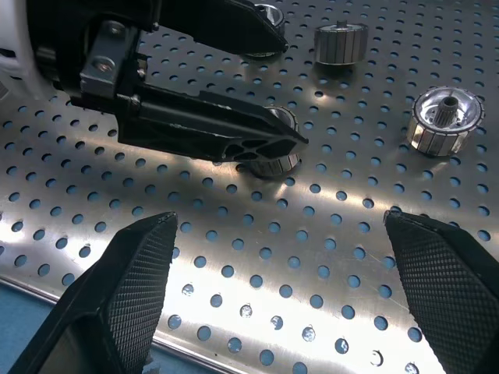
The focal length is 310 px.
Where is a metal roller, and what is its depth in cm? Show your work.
Location: (340, 42)
Opposite edges: (315, 41), (366, 44)
Size in the image = √((366 - 315)² + (44 - 41)²) = 51 px
Actual size ≈ 3.7 cm
Depth = focal length · actual size / size in the image = 310 · 3.7 / 51 = 22.5 cm
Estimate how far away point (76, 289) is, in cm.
6.2
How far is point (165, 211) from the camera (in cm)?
18.6
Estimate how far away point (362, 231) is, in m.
0.177
